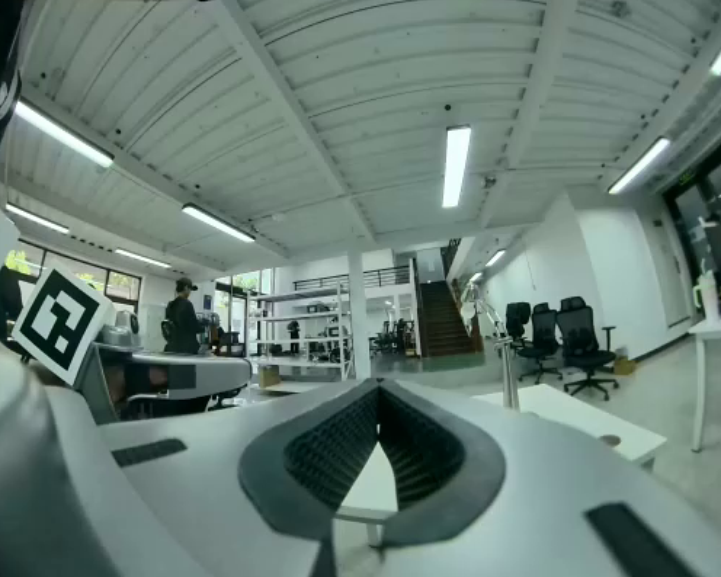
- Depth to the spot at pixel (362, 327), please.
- Its depth is about 371.0 centimetres.
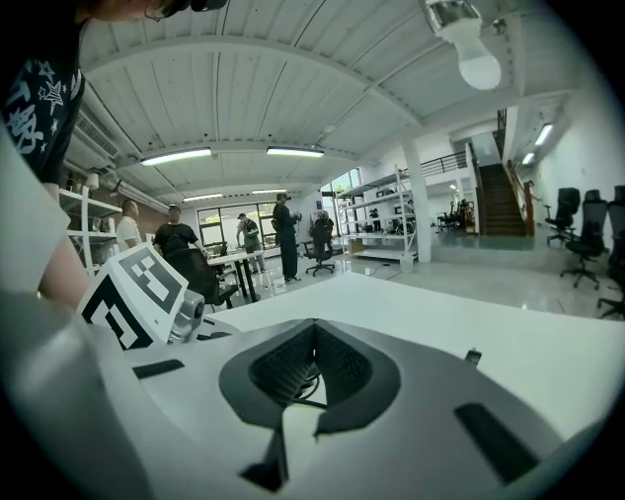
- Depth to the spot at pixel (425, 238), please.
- Its depth is about 246.6 centimetres.
